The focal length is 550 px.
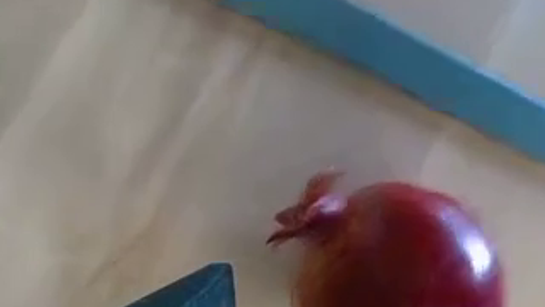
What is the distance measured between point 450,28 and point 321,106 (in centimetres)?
4.1

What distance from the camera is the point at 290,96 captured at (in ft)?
0.464

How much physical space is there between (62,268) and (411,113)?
9.2cm

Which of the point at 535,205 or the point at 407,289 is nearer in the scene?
the point at 407,289

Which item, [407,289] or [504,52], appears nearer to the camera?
[407,289]

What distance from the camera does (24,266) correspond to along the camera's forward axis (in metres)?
0.138

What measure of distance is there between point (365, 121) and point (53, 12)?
76 mm

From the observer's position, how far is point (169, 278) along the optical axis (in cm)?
13.9

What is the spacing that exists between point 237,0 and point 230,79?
19 millimetres

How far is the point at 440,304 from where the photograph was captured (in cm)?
10.1

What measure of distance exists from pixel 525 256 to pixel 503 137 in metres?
0.034

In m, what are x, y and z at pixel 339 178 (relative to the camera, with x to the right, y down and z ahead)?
(0.018, 0.006, 0.141)

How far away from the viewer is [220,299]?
0.100 metres

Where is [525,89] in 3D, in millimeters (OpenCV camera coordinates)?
(70, -18, 144)

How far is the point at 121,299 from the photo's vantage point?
0.139 metres

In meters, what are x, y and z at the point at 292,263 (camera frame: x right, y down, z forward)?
(0.005, 0.028, 0.141)

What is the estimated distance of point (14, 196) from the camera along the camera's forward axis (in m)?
0.138

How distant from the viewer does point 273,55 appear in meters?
0.141

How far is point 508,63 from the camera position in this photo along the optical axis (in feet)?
0.472
